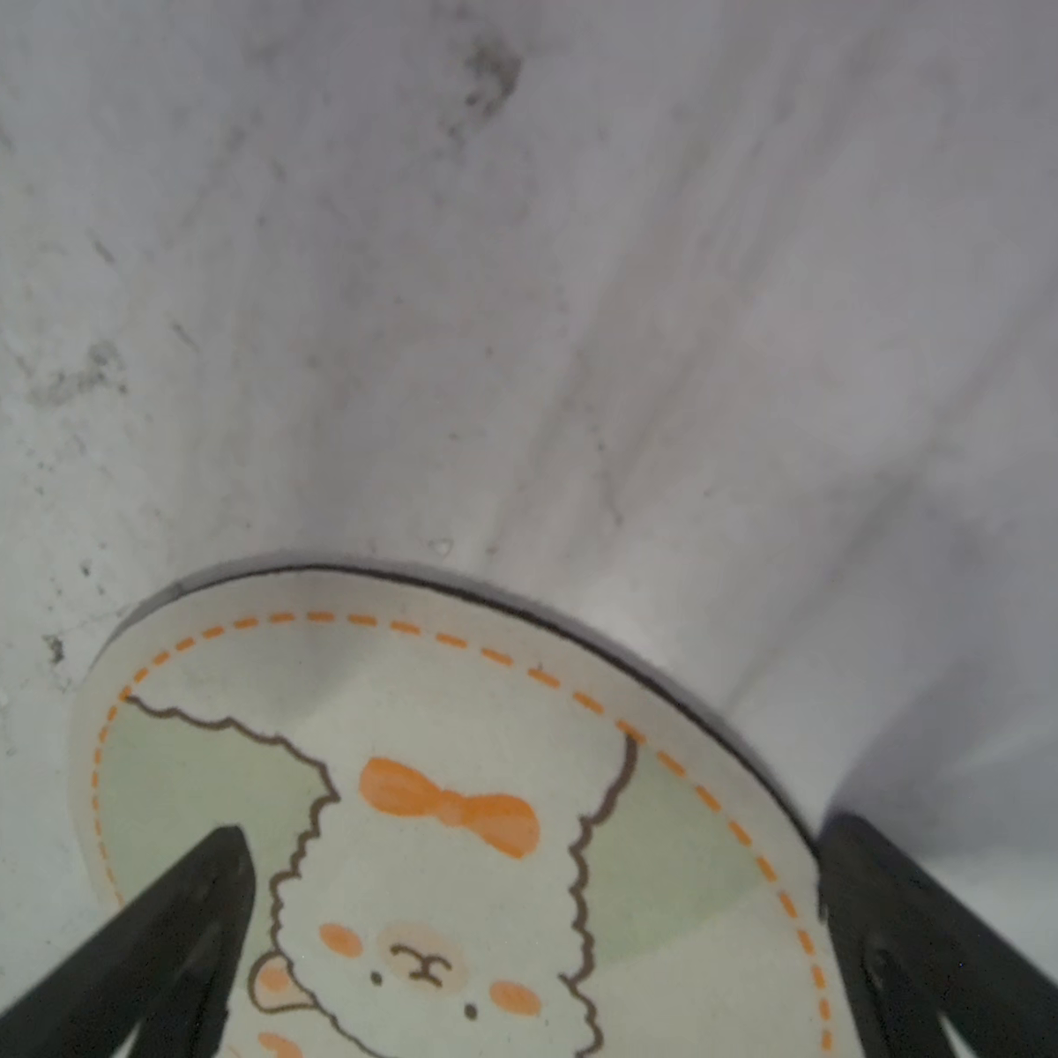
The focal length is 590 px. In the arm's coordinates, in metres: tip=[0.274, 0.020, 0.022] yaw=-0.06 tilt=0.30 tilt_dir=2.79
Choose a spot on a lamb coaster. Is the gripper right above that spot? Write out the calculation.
Lamb coaster: pixel (473, 871)
Where the gripper would land: (549, 812)
Gap right in the picture ≈ -0.015 m
Gap up in the picture ≈ -0.019 m
Picture right, in the arm's axes = (cos(yaw), sin(yaw)) = (cos(-0.06), sin(-0.06)) = (0.998, -0.060)
Picture up, in the arm's axes = (-sin(yaw), cos(yaw)) = (0.060, 0.998)
Move = gap right * picture right + gap up * picture up = -0.015 * (0.998, -0.060) + (-0.019) * (0.060, 0.998) = (-0.016, -0.018) m
New position = tip + move = (0.274, 0.020) + (-0.016, -0.018) = (0.258, 0.002) m
Distance to move = sqrt((-0.016)^2 + (-0.018)^2) = 0.024 m
Lined up (within 0.02 m)? 0.024 >= 0.02, so no
